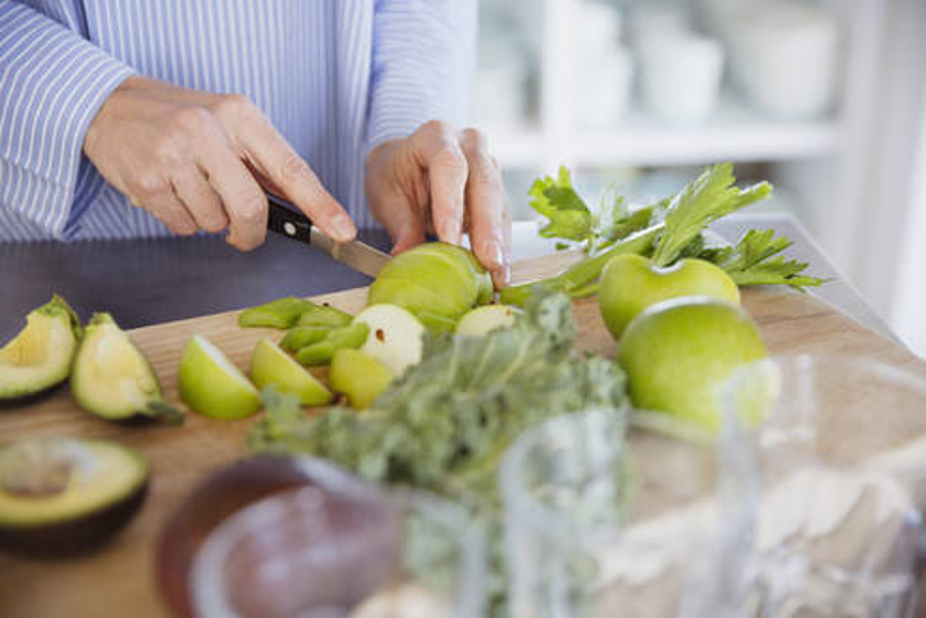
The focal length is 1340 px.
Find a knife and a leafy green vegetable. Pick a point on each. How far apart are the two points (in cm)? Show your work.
Knife: pixel (317, 238), depth ≈ 95.7 cm
Leafy green vegetable: pixel (458, 407), depth ≈ 64.2 cm
Gap across the image ≈ 14.2 cm
Depth gap = 95.7 - 64.2 = 31.5 cm
Total distance = √(gap across the image² + depth gap²) = √(14.2² + 31.5²) = 34.6 cm
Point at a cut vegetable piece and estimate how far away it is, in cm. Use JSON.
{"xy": [115, 375], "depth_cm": 75.8}
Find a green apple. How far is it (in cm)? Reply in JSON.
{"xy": [687, 357], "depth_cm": 73.2}
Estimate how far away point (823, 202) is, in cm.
188.1
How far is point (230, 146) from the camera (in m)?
0.921
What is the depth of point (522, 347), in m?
0.714
